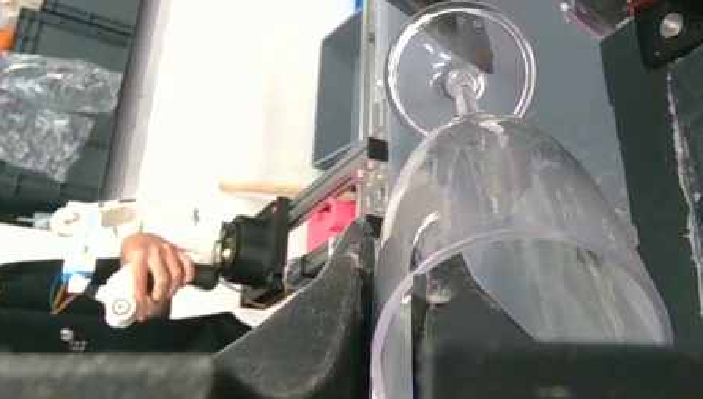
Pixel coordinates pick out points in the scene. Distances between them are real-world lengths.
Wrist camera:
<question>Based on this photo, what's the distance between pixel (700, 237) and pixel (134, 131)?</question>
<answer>2053 millimeters</answer>
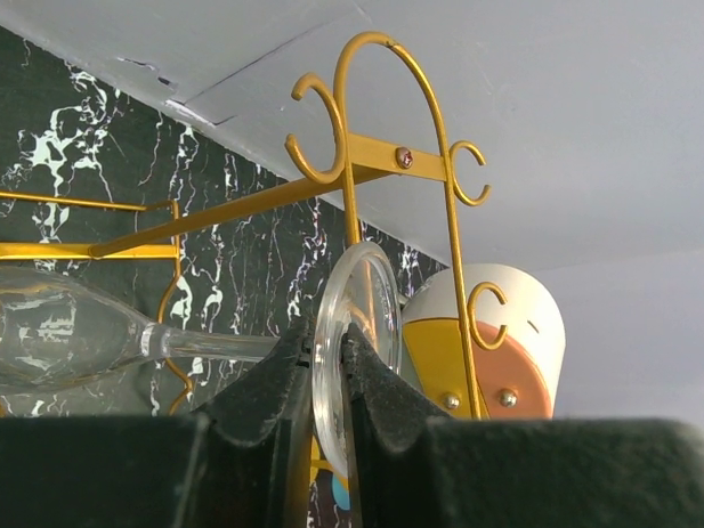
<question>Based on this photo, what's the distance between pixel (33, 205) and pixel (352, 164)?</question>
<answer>327 millimeters</answer>
